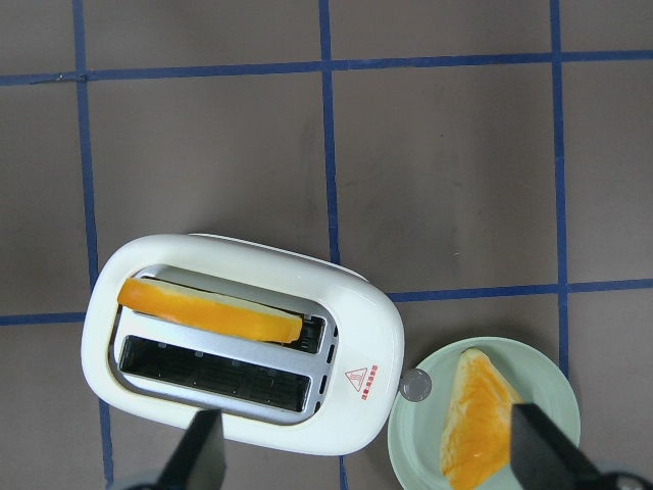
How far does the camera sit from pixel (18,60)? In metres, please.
around 0.468 m
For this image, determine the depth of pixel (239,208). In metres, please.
around 0.484 m
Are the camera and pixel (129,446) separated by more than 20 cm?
yes
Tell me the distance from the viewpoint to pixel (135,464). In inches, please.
around 19.5 in
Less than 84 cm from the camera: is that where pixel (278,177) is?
yes
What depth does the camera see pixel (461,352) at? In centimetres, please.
around 49.2 cm
